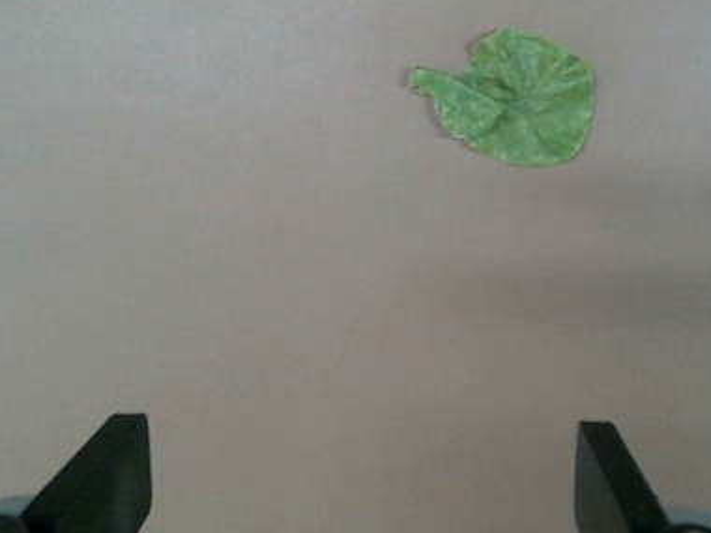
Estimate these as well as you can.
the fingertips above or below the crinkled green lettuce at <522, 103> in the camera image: below
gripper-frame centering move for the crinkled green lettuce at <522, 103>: right 10.0 cm, up 8.8 cm
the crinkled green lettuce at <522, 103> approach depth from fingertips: 42.9 cm
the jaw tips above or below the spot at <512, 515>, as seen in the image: above
